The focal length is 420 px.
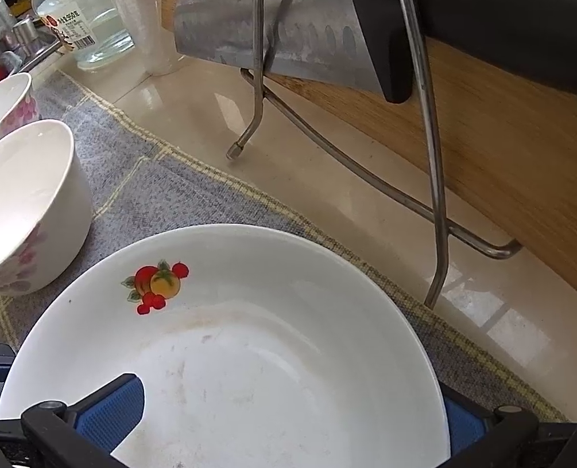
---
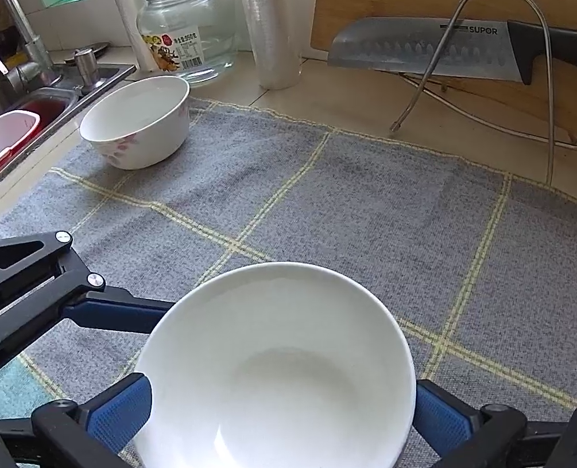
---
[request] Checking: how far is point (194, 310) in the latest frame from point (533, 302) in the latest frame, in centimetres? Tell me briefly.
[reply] ~20.4 cm
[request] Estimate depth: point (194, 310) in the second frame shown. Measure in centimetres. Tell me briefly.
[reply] Maybe 16.1 cm.
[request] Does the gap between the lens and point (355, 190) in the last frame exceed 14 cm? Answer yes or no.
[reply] yes
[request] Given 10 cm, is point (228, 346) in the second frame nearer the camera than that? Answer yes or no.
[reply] no
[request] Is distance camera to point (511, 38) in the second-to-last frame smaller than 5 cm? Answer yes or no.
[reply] no
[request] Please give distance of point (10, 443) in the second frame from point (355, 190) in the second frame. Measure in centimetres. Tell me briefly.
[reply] Roughly 28.4 cm in a straight line.
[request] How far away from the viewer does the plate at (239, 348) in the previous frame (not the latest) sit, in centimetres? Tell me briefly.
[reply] Looks like 15.9 cm.
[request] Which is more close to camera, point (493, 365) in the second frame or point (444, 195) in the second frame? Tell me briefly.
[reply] Point (493, 365) in the second frame, I think.
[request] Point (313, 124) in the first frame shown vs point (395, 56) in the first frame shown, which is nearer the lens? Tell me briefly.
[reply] Point (395, 56) in the first frame shown is closer.
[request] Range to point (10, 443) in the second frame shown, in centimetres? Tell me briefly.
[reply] Roughly 7.0 cm.
